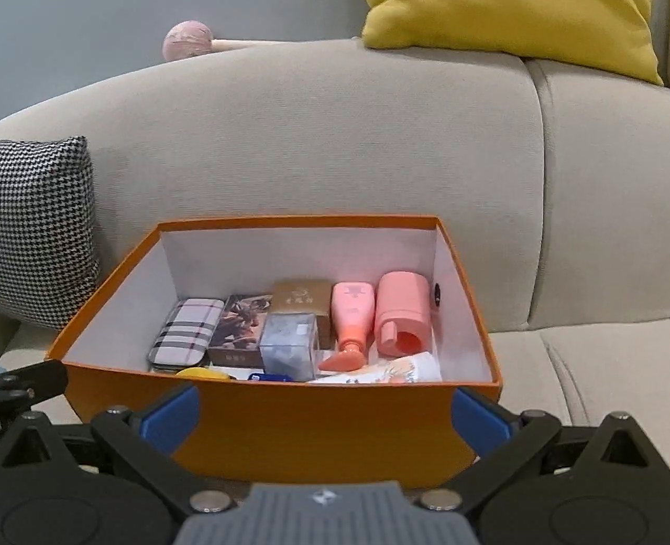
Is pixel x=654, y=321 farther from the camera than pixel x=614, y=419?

Yes.

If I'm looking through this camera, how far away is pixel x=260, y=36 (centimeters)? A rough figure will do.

Pixel x=260, y=36 sits about 47cm away.

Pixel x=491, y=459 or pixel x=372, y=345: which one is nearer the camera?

The closer one is pixel x=491, y=459.

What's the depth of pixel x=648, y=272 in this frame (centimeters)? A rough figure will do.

Somewhere near 37cm.

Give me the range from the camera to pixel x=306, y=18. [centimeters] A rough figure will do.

I'd say 45cm.

